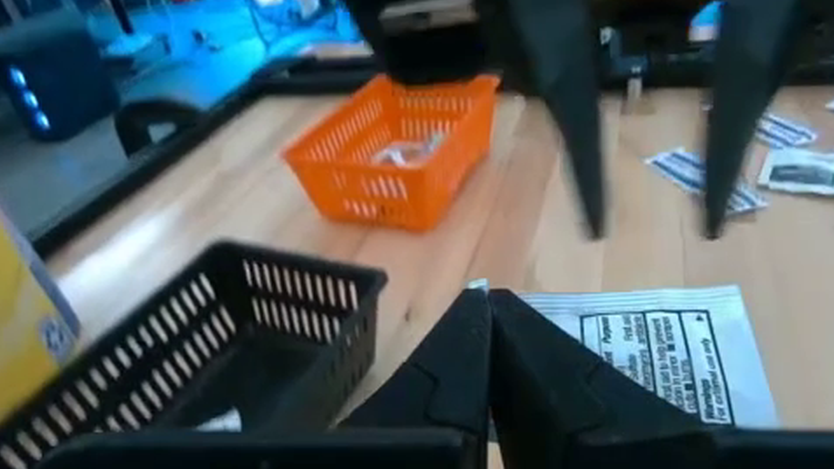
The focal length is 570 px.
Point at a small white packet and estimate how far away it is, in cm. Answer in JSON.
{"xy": [801, 172], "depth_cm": 38.5}
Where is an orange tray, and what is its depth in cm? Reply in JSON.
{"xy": [366, 189], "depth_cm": 38.3}
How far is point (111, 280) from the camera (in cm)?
40.2
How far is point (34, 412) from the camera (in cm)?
23.4
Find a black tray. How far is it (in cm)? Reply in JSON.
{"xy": [249, 338], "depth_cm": 32.3}
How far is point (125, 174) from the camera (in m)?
0.52
